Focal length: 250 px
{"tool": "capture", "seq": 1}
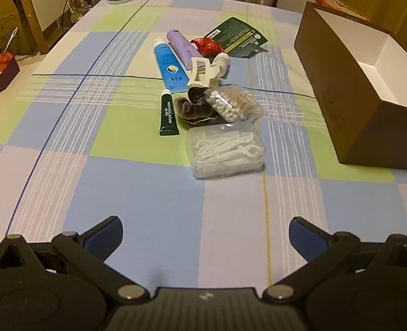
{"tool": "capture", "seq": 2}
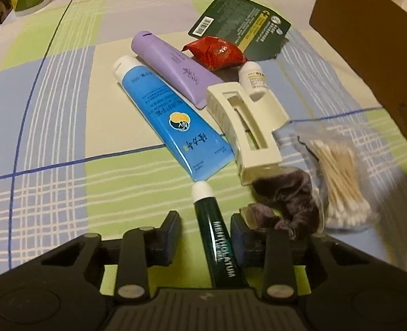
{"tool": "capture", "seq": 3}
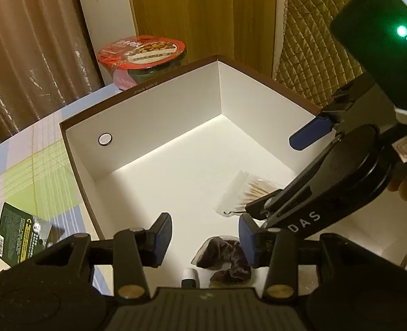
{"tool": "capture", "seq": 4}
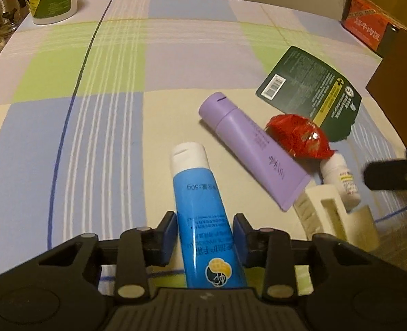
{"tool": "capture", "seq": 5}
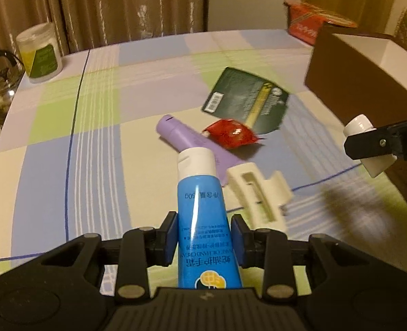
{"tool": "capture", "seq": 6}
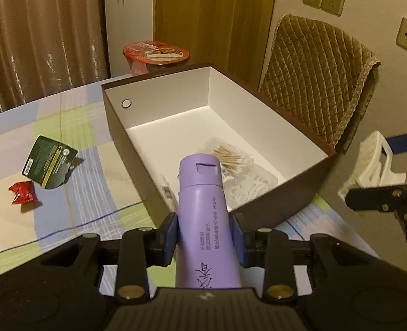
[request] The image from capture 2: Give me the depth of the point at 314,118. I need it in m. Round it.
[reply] Along the camera's viewing axis, the point at 314,118 is 0.24 m out.
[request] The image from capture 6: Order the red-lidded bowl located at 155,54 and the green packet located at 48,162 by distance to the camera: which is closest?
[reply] Looking at the red-lidded bowl located at 155,54 and the green packet located at 48,162, the camera sits closer to the green packet.
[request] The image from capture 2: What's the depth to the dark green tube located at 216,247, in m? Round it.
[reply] Measured from the camera, the dark green tube located at 216,247 is 0.14 m away.
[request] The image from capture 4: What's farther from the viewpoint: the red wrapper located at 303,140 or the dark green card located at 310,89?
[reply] Of the red wrapper located at 303,140 and the dark green card located at 310,89, the one sitting further away is the dark green card.
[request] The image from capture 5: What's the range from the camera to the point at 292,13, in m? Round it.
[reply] The picture puts the point at 292,13 at a depth of 0.54 m.
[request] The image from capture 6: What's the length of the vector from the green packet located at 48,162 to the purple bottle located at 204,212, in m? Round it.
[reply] The real-world distance between the green packet located at 48,162 and the purple bottle located at 204,212 is approximately 0.41 m.
